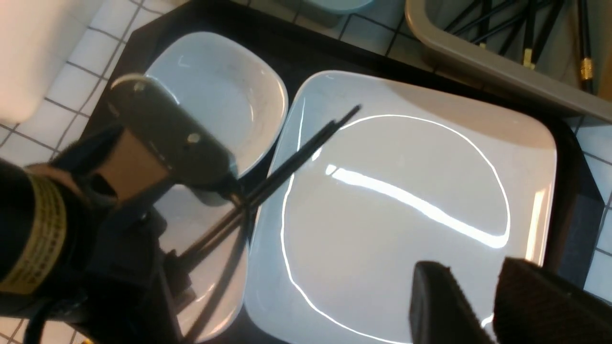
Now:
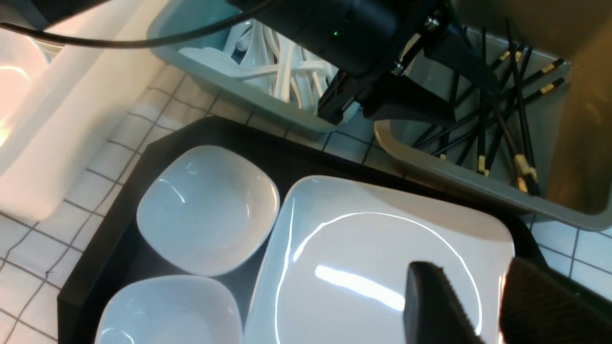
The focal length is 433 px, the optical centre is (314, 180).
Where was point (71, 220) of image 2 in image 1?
[55, 121]
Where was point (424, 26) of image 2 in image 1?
out of view
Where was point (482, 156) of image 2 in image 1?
[528, 49]
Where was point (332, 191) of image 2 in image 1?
[349, 89]
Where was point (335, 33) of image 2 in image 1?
moved
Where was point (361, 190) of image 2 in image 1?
[384, 88]
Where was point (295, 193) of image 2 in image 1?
[306, 92]
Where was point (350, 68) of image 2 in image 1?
moved
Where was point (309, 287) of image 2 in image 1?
[322, 198]
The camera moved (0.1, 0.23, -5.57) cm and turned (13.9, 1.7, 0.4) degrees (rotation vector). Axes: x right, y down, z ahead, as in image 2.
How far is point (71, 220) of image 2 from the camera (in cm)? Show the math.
In image 1: (55, 121)
Lens distortion: small
Corrected for the turn = (55, 121) rotated by (-13.9, -1.7, -0.4) degrees = (38, 228)
Disparity in x = 38 - 71 = -33 px
Pixels from centre = 38 - 314 = -276 px
Depth = (focal length * move right - pixels from centre * move ahead) / disparity = (433 * 0.1 - (-276) * (-5.57)) / (-33) = (43.3 - 1537.32) / (-33) = -1494.02 / (-33) = 45.3 cm
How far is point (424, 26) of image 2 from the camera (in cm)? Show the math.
In image 1: out of view, so can't triangulate
Estimated depth: about 27.2 cm
